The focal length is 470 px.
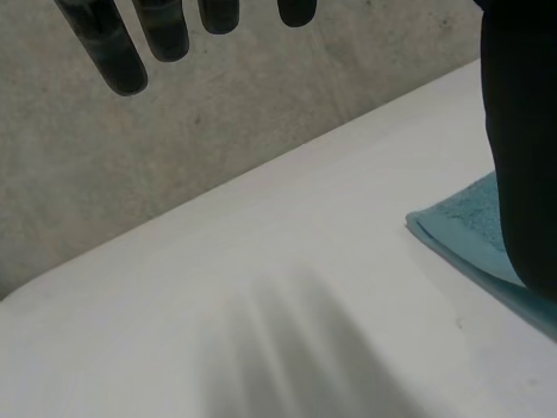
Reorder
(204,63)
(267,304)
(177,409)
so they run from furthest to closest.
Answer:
1. (204,63)
2. (267,304)
3. (177,409)

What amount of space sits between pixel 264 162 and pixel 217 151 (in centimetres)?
7.3

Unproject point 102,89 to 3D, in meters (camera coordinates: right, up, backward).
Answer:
(-0.235, 0.161, -0.645)

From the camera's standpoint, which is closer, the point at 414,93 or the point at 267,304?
the point at 267,304

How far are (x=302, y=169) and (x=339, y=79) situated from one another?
0.174 metres

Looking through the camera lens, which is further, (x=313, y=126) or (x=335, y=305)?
(x=313, y=126)

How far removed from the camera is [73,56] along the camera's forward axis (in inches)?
24.69

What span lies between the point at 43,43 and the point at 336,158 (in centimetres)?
40.5

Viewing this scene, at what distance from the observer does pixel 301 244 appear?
46.2 centimetres

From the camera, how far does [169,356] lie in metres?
0.386

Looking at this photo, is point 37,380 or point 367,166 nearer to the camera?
point 37,380

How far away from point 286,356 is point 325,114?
1.535 ft

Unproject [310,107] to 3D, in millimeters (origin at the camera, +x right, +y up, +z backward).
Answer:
(49, 155, -712)

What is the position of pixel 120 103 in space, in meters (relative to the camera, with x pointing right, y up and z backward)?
(-0.215, 0.145, -0.654)

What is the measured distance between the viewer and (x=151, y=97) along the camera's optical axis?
0.660 meters

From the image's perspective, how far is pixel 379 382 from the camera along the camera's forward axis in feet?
0.912

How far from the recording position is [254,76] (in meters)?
0.683

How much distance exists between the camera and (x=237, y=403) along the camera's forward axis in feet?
1.021

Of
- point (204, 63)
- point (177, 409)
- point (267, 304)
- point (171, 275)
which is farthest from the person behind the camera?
point (204, 63)

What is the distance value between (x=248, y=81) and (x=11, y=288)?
442 mm

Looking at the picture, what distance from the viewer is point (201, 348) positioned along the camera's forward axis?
37.9 centimetres

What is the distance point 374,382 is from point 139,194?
501 millimetres

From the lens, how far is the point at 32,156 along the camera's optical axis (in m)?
0.648
